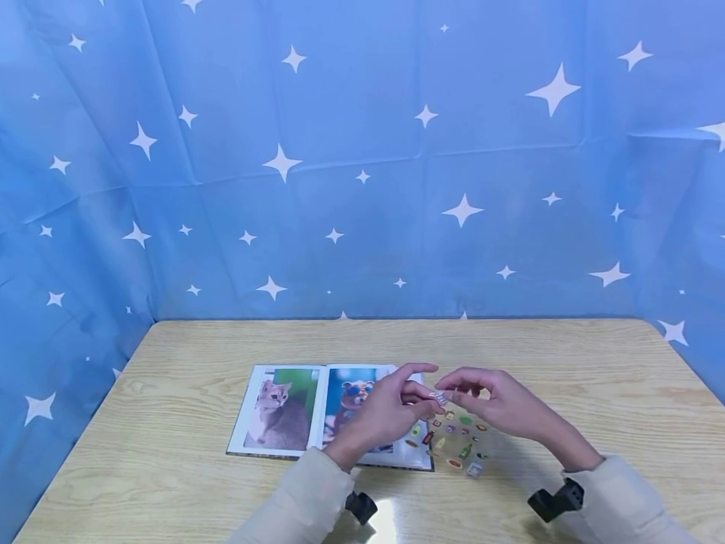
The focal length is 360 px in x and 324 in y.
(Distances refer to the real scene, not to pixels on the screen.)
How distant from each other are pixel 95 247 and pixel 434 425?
0.65 metres

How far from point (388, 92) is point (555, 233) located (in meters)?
0.37

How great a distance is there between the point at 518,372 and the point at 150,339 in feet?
2.34

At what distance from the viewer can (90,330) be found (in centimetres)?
58.1

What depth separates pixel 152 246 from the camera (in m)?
0.65

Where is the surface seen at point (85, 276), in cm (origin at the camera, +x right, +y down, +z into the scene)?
(-48.4, 0.9, 56.9)

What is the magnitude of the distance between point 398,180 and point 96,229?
0.54 m

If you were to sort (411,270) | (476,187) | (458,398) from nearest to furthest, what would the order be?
1. (458,398)
2. (476,187)
3. (411,270)

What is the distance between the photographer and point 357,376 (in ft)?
2.00

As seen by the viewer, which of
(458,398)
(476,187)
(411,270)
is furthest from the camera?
(411,270)

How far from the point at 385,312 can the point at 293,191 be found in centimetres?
32.6

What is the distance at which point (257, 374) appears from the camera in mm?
634

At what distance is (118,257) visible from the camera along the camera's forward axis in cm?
63.7

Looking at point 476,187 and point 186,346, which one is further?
point 186,346

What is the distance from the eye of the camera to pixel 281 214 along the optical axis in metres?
0.61

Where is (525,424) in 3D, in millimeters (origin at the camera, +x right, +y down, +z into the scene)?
(180, 189, 424)

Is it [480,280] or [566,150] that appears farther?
[480,280]

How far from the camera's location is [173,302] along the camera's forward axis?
28.58 inches

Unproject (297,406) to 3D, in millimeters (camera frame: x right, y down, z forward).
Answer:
(-108, 243, 574)

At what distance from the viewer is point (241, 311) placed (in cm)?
73.3

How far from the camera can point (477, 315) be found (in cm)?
73.7

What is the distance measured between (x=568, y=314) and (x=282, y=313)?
556mm

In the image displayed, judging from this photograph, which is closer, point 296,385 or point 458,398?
point 458,398
